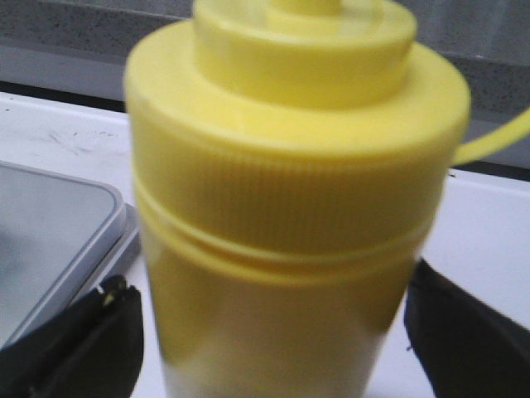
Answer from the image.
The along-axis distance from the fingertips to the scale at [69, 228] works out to 0.10 metres.
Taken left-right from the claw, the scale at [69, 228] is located 0.11 metres left.
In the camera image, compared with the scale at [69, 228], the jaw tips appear lower.
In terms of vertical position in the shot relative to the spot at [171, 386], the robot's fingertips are further up.
